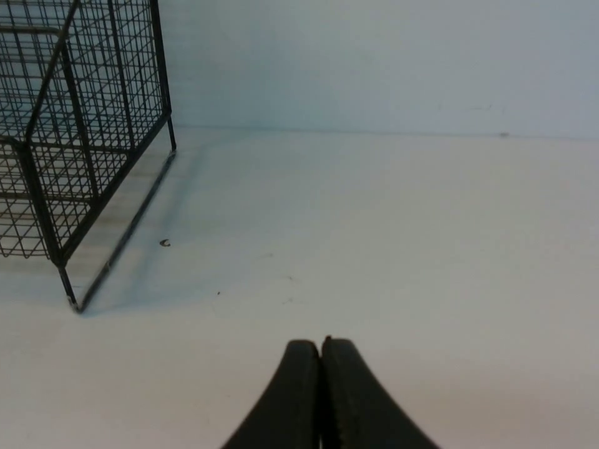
(1) Work out how far point 76,357 is from the camera's viewpoint.
Options: 3.5 inches | 12.6 inches | 6.7 inches
Solution: 12.6 inches
(2) Tell me if point 177,432 is farther away than point 54,332.
Options: No | Yes
Solution: No
(3) Need depth of point 315,263 from the camera.
Options: 36.9 inches | 10.0 inches | 15.5 inches | 23.9 inches
Solution: 15.5 inches
